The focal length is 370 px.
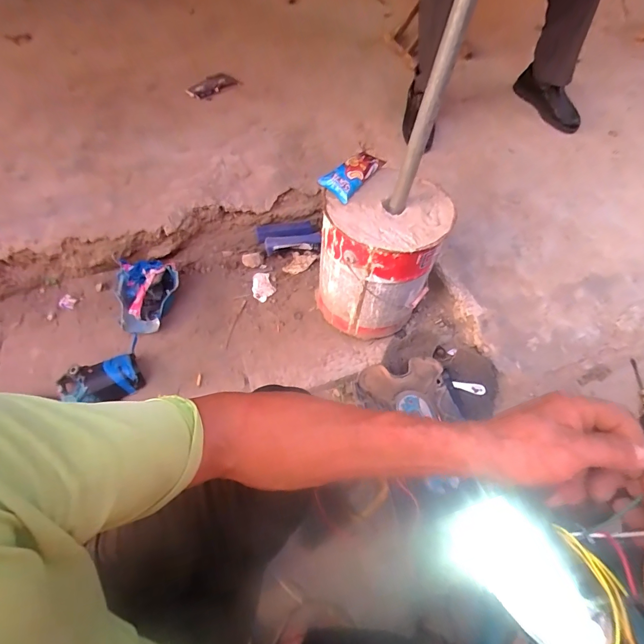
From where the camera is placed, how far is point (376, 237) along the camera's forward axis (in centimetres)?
75.7

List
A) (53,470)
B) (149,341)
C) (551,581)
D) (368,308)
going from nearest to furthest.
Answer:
(53,470) < (551,581) < (368,308) < (149,341)

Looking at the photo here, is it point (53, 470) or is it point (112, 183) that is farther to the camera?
point (112, 183)

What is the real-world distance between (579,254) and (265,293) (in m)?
0.955

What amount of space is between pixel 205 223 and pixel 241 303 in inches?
11.19

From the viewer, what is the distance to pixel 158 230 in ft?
3.608

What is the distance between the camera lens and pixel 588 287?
42.85 inches

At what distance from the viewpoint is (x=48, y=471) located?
0.225 m

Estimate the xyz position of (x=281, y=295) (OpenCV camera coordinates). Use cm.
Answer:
(-12.4, -8.0, 115.5)

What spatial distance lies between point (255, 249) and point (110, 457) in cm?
101.6

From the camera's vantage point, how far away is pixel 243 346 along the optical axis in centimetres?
106.7

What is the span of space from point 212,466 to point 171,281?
0.842 meters

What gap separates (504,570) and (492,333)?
0.634 metres

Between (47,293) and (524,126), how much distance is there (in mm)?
1705

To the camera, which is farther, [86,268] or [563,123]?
[563,123]

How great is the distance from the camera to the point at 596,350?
1033 millimetres

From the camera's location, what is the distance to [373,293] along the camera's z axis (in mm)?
865

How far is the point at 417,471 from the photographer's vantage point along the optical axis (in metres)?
0.327

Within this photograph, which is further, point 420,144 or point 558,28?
point 558,28

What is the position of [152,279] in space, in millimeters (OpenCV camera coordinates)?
(-485, -122, 1068)

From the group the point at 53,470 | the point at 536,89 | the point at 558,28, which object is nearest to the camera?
the point at 53,470

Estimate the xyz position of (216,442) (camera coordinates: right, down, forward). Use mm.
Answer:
(-95, 108, 335)

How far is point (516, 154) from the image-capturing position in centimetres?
130.7
